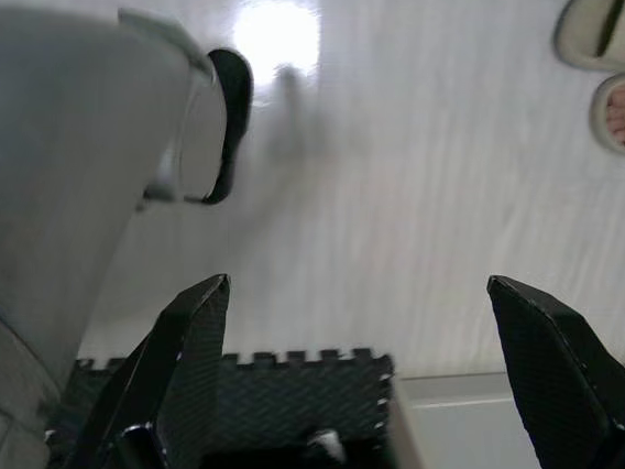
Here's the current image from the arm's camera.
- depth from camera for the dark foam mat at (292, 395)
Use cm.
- 72.0 cm
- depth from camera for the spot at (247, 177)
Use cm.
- 60.3 cm
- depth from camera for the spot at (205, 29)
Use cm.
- 53.3 cm
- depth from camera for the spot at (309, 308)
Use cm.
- 68.0 cm
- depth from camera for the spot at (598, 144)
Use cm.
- 62.0 cm
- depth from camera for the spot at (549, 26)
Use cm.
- 56.1 cm
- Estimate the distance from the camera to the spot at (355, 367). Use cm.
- 71.9 cm
